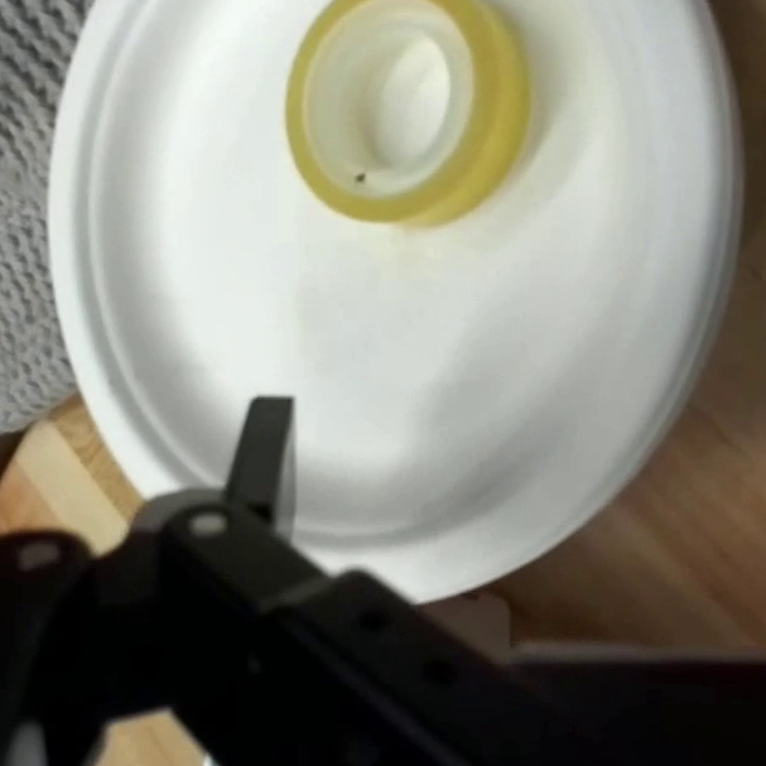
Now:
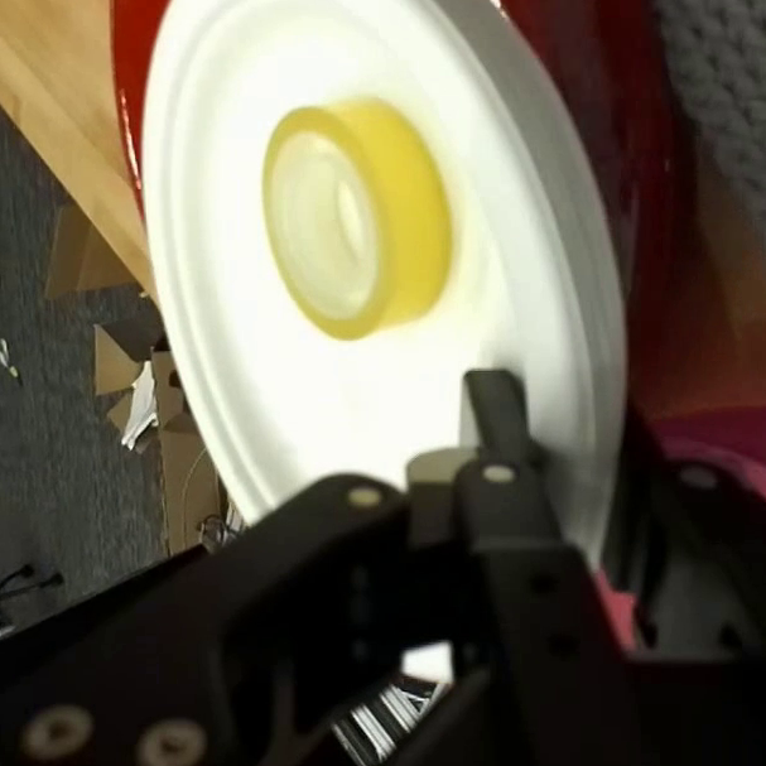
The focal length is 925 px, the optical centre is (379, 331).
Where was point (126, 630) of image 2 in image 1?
on the gripper
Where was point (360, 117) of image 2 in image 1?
out of view
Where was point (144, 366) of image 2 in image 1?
out of view
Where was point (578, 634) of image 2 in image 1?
on the gripper
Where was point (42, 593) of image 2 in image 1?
out of view
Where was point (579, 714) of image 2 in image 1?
on the gripper
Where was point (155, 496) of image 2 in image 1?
out of view
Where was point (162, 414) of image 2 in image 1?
out of view
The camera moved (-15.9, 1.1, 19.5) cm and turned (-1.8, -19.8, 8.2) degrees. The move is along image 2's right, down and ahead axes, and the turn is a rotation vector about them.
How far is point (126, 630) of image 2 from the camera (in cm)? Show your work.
Same point in image 1: it moves with the camera, so can't triangulate
Depth ≈ 9.3 cm
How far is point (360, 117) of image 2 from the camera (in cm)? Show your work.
Same point in image 1: out of view, so can't triangulate
Depth ≈ 18.5 cm
